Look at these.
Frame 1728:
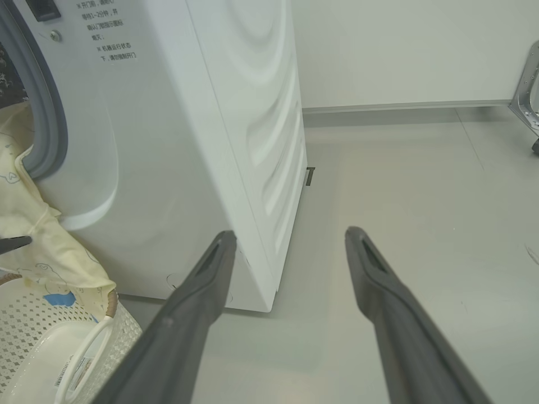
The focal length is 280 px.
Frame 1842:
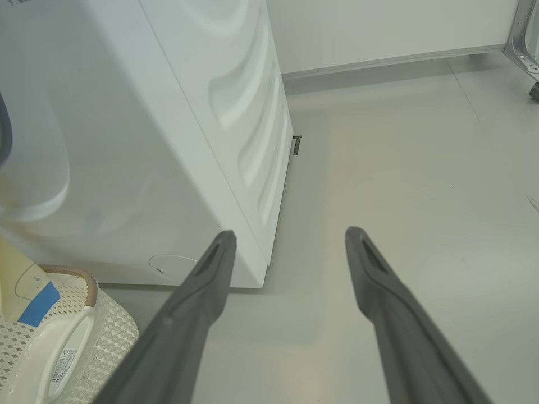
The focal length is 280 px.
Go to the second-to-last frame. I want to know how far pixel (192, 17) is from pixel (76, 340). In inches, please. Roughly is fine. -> 23
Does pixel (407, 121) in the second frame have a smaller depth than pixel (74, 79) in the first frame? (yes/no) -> no
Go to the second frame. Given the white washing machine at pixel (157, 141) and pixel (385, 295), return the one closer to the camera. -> pixel (385, 295)
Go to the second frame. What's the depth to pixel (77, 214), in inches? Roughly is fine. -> 14
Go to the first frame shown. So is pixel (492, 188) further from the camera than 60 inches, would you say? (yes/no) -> no
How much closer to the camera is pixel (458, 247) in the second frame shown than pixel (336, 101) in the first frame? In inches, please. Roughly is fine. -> 14
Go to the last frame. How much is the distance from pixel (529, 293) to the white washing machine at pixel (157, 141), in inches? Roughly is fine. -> 20
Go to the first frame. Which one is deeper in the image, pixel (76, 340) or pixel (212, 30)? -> pixel (76, 340)
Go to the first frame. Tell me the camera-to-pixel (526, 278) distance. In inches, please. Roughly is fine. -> 17
